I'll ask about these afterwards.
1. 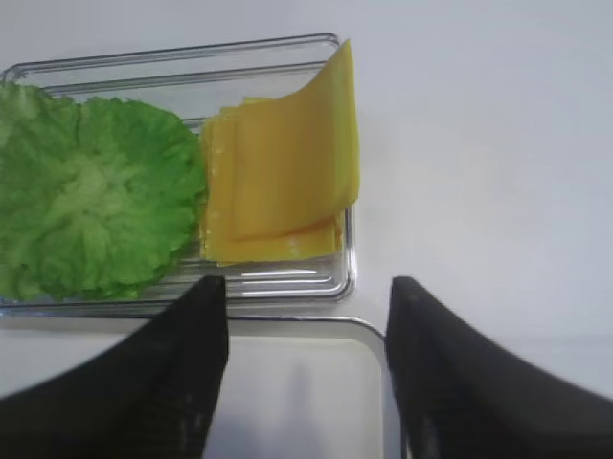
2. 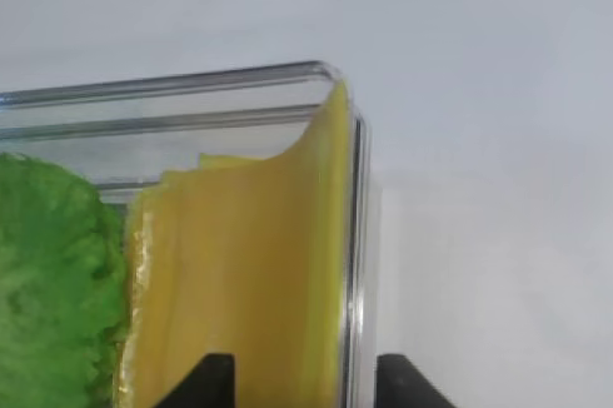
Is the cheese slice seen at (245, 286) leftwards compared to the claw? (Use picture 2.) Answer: yep
